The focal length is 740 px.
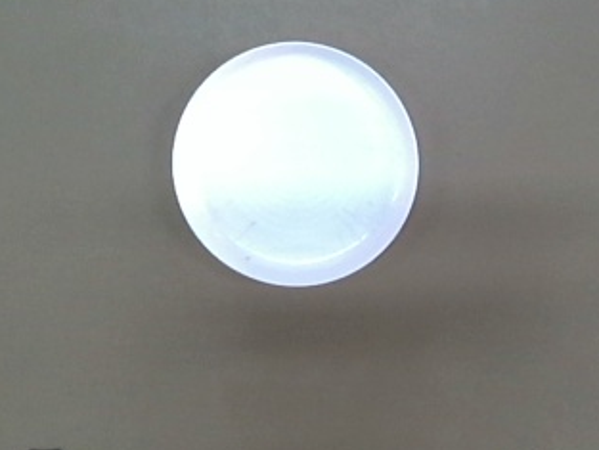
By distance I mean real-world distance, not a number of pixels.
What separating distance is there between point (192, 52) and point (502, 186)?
0.853 ft

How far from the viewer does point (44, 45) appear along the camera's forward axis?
1.863 ft

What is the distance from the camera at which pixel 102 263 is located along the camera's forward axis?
598mm

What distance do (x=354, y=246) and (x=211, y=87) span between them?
0.535 ft

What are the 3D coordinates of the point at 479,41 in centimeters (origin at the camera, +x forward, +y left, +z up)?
(55.1, -13.7, 13.9)

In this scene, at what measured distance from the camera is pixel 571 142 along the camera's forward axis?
1.844 feet

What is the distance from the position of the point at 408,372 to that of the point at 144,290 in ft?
0.731

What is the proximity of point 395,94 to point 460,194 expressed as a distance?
0.094m

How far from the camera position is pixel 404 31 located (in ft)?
1.814

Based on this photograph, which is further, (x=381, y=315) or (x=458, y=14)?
(x=381, y=315)

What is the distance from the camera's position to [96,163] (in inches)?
22.96

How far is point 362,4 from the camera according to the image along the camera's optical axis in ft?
1.807

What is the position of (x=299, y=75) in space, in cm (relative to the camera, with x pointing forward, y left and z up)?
(55.5, -0.1, 11.2)

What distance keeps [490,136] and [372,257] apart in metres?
0.131

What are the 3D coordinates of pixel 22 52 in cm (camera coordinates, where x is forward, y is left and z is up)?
(57.0, 21.1, 13.2)

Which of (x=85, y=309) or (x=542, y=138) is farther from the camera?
(x=85, y=309)

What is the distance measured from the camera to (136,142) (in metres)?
0.579

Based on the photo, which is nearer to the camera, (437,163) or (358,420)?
(437,163)

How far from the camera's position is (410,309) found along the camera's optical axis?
0.593 metres

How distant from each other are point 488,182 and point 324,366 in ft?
0.650

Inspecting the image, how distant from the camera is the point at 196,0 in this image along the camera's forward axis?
0.556 m
